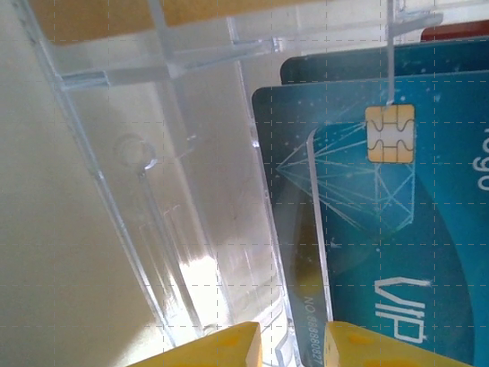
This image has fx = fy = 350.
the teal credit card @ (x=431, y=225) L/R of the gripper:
Right.
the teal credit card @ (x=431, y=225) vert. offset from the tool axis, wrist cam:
3.8 centimetres up.
